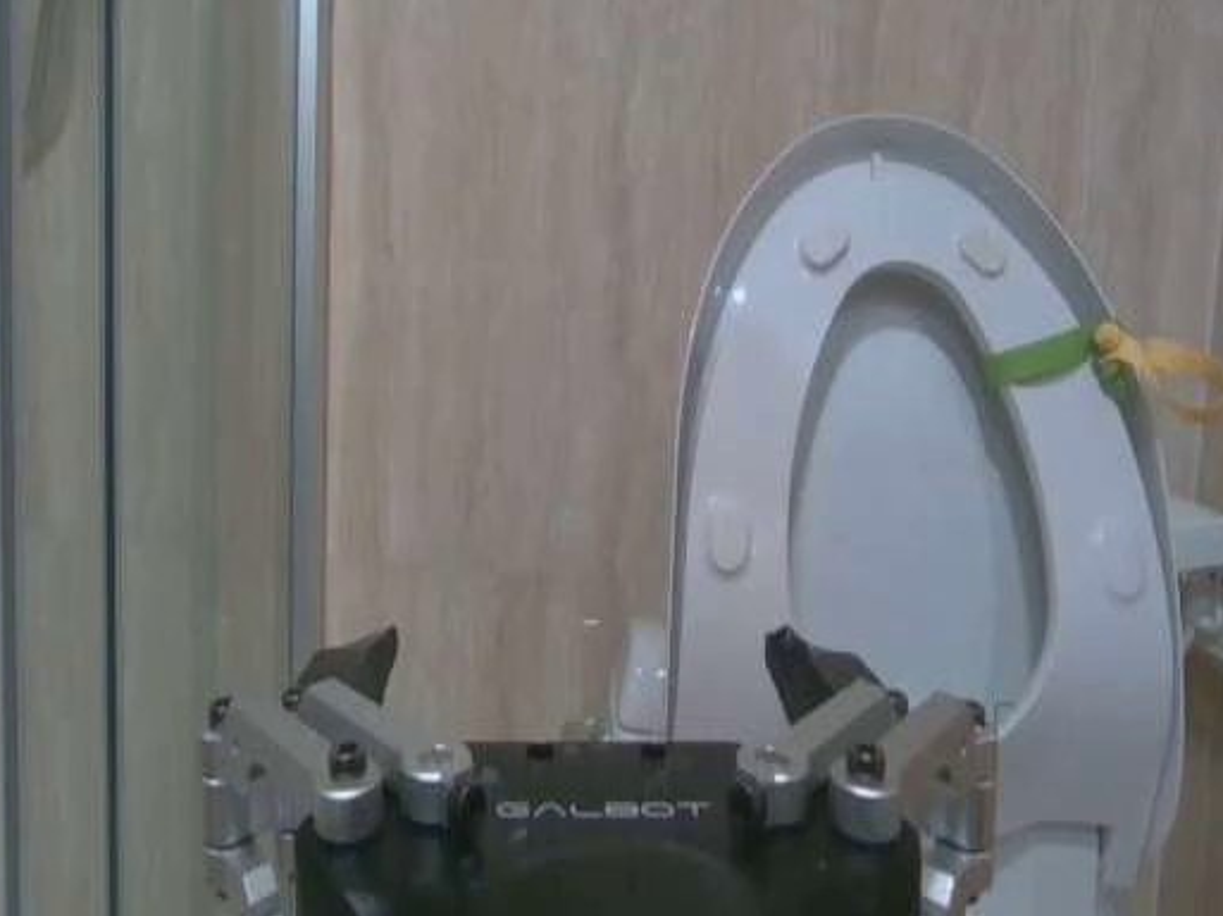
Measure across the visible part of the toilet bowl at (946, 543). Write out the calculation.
Actual size ≈ 38.0 cm
Edges: (676, 523), (1168, 561)
Size in pixels = sqrt((1168 - 676)^2 + (561 - 523)^2) = 493 px
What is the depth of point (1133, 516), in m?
0.600
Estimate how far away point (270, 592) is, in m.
0.923
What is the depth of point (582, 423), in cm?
98.2
